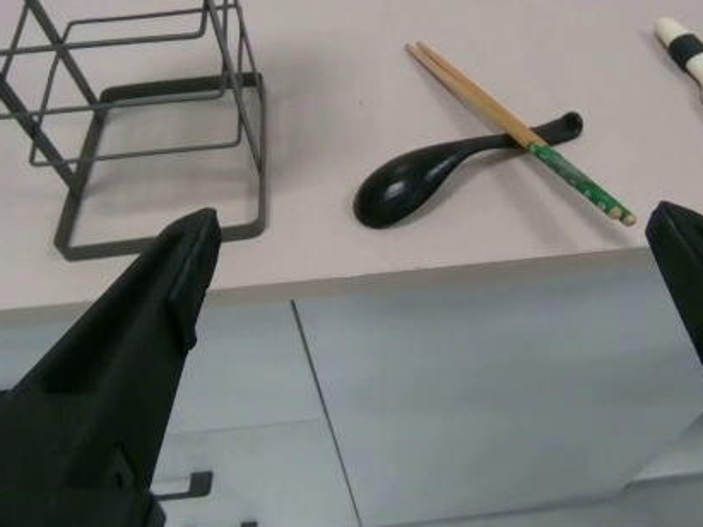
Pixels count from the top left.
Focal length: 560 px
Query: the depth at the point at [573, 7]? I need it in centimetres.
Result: around 46 cm
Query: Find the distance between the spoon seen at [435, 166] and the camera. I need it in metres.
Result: around 0.31 m
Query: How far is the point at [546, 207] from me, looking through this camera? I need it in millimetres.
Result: around 306 mm
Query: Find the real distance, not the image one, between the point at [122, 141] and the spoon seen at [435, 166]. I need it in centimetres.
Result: around 21 cm
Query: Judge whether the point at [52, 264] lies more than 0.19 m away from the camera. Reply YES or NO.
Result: YES
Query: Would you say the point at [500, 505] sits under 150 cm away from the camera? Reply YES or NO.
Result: YES
